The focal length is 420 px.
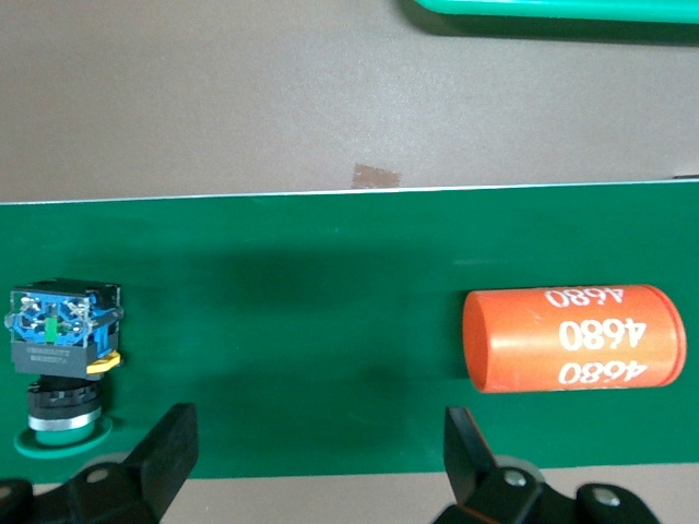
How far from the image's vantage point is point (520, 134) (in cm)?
26.1

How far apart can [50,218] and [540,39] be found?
0.28 meters

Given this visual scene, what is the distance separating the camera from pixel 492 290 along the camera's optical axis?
0.659 feet

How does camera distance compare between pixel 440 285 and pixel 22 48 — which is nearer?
pixel 440 285

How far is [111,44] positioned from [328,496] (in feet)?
1.09

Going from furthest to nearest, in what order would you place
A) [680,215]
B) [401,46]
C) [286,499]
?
[286,499]
[401,46]
[680,215]

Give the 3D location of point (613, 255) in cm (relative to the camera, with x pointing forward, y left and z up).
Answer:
(20.3, -12.6, 0.4)

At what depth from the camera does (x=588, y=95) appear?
25.7 cm

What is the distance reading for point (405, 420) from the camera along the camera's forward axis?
0.710ft

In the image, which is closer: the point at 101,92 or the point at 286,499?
the point at 101,92

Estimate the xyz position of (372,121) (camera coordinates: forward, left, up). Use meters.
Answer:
(0.261, -0.013, 0.088)

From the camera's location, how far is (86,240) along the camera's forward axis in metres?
0.20

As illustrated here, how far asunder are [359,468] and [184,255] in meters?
0.14

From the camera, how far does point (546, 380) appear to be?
18.3cm

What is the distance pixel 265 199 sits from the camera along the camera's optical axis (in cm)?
19.8

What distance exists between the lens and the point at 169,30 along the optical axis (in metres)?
0.25

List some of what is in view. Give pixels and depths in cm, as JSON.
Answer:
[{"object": "orange cylinder", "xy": [572, 338], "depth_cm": 17.9}]

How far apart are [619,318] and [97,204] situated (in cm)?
24.2
